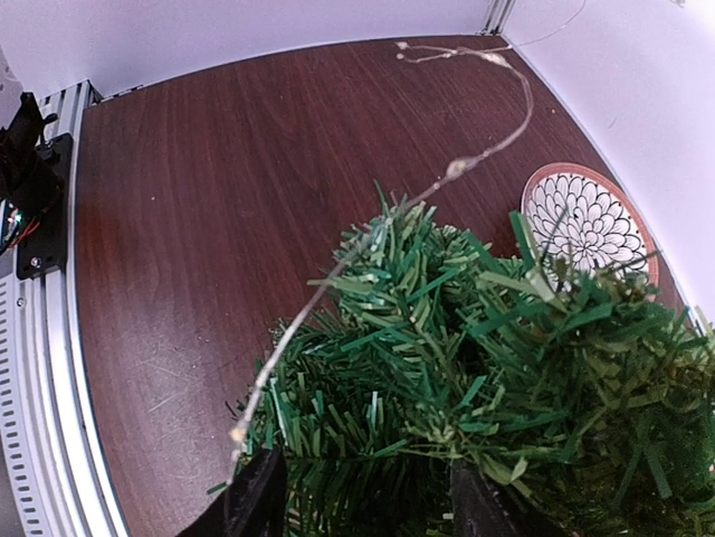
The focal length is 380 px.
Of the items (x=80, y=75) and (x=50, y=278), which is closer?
(x=50, y=278)

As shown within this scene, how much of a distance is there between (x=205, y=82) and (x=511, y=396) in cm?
51.6

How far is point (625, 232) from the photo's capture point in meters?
0.403

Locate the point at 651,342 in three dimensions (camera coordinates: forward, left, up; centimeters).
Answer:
(6.6, -6.4, -1.7)

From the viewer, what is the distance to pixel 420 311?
120mm

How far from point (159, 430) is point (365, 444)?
25.1 cm

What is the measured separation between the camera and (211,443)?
276mm

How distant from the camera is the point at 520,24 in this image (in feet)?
1.858

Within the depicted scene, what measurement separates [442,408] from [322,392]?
4.4cm

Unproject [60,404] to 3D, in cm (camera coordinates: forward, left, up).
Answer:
(26.1, 28.5, -13.0)

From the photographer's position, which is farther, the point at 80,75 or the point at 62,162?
the point at 80,75

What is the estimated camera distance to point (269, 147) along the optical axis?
15.89 inches

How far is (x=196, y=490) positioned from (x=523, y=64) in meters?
0.737

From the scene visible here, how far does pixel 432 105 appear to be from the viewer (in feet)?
1.527

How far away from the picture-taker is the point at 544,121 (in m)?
0.491

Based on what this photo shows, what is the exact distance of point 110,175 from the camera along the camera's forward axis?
1.196 feet

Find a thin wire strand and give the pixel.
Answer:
(458,170)

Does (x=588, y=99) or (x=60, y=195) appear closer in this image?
(x=60, y=195)
